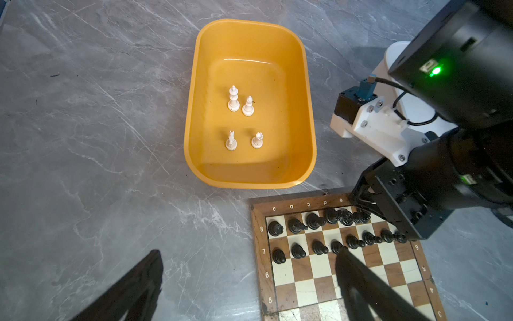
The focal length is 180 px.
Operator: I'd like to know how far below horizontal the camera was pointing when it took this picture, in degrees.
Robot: 71°
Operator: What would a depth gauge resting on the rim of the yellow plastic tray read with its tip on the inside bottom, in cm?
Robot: 6cm
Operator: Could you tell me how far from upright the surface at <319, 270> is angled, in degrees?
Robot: 89°
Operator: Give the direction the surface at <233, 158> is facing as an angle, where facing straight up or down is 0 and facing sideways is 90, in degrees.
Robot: 0°
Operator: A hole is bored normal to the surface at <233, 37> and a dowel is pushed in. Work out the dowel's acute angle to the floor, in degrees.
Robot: 9°
